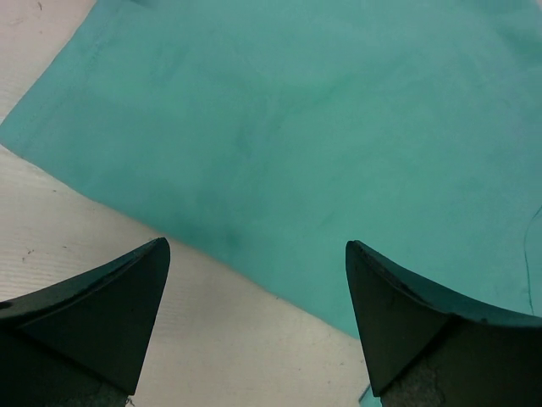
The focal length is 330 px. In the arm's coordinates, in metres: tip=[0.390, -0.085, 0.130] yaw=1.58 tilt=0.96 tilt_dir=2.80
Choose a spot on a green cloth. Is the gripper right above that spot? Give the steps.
Green cloth: pixel (272, 133)
Spot straight below the gripper: (200, 229)
Offset right in the picture ≈ 0.056 m
Offset up in the picture ≈ 0.075 m
Picture right, in the arm's axes = (cos(yaw), sin(yaw)) = (cos(1.58), sin(1.58)) = (-0.009, 1.000)
Picture up, in the arm's axes = (-sin(yaw), cos(yaw)) = (-1.000, -0.009)
Move = offset right × picture right + offset up × picture up = 0.056 × (-0.009, 1.000) + 0.075 × (-1.000, -0.009) = (-0.076, 0.055) m
Target = tip + move = (0.390, -0.085) + (-0.076, 0.055) = (0.314, -0.030) m
Length of the move = √((-0.076)² + 0.055²) = 0.094 m
Lined up (within 0.02 m)? 0.094 ≥ 0.02, so no
